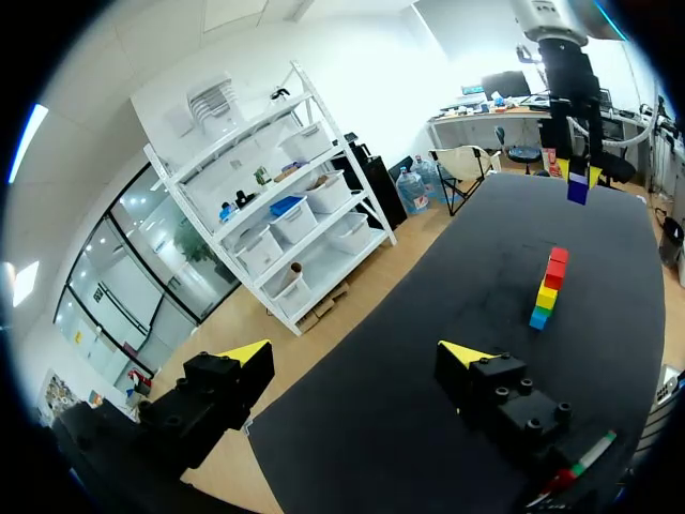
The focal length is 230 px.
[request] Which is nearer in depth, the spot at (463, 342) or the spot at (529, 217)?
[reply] the spot at (463, 342)
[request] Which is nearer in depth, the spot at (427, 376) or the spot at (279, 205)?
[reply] the spot at (427, 376)
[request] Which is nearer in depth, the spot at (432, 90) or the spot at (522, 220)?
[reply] the spot at (522, 220)
